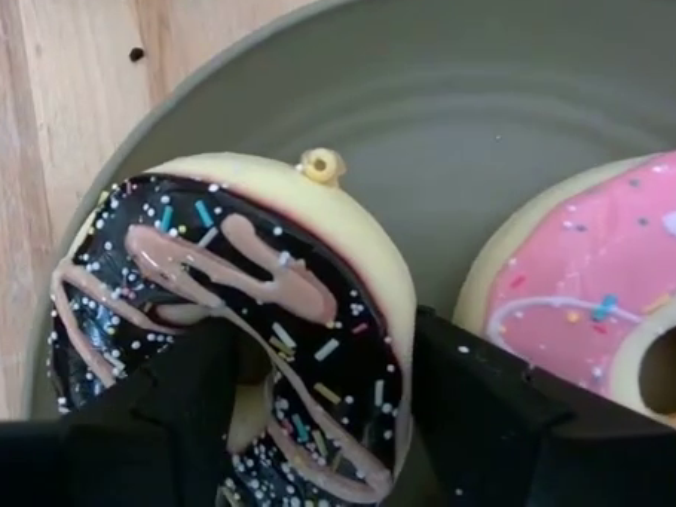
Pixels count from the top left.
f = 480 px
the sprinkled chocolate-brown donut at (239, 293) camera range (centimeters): 8
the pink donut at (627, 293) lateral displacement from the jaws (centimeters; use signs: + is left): -5
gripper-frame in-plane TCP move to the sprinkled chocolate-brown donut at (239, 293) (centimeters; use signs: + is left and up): +2, +2
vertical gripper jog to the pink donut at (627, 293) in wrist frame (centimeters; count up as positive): +2
